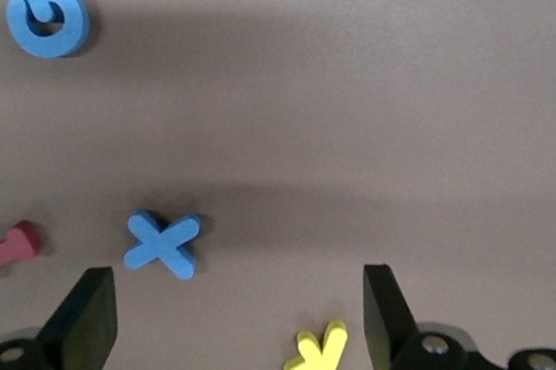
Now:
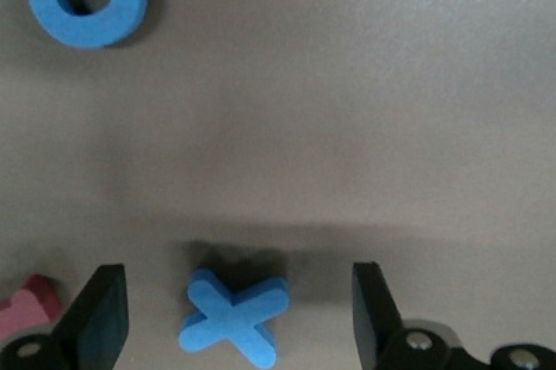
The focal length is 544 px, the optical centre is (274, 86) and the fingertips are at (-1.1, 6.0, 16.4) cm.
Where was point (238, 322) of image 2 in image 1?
[164, 245]
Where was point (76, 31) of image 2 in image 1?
[41, 46]
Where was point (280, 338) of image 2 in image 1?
[196, 255]
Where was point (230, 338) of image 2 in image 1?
[159, 257]
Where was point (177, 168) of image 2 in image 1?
[120, 139]
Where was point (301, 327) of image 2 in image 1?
[212, 245]
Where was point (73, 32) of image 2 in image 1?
[40, 47]
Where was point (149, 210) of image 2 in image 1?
[104, 171]
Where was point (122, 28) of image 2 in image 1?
[72, 43]
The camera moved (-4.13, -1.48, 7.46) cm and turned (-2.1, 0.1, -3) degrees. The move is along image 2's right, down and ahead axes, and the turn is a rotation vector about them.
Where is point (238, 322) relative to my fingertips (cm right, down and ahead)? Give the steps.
Same point in image 1: (164, 245)
Lens distortion: small
Without the rotation = (164, 245) rotated by (2.1, -0.1, 3) degrees = (157, 218)
Parallax in y = 218 - 322 = -104 px
Pixels from centre = 218 - 86 = 132 px
Depth = (focal length × move down - pixels from centre × move ahead) / parallax = (544 × (-1.48) - 132 × 7.46) / (-104) = (-805.12 - 984.72) / (-104) = -1789.84 / (-104) = 17.2 cm
Right of the camera = (x - centre x) × depth / focal length = (238 - 274) × 17.2 / 544 = -1.1 cm
Down from the camera = (y - centre y) × depth / focal length = (322 - 86) × 17.2 / 544 = 7.5 cm
Offset = (right, down, depth) - fingertips = (-1.1, 7.5, 17.2) - (-1.1, 6.0, 16.4) = (0.0, 1.5, 0.8) cm
Between the fingers? maybe
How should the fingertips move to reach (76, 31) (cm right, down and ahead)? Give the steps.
Same point in image 1: (41, 46)
Lens distortion: small
Without the rotation = (41, 46) rotated by (2.1, -0.1, 3) degrees = (42, 14)
Parallax in x = 42 - 76 = -34 px
Pixels from centre = 42 - 274 = -232 px
Depth = (focal length × move right - pixels from centre × move ahead) / parallax = (544 × (-4.13) - (-232) × 7.46) / (-34) = (-2246.72 - (-1730.72)) / (-34) = -516 / (-34) = 15.2 cm
Right of the camera = (x - centre x) × depth / focal length = (76 - 274) × 15.2 / 544 = -5.5 cm
Down from the camera = (y - centre y) × depth / focal length = (31 - 86) × 15.2 / 544 = -1.5 cm
Offset = (right, down, depth) - fingertips = (-5.5, -1.5, 15.2) - (-1.1, 6.0, 16.4) = (-4.4, -7.5, -1.2) cm
Between the fingers? no
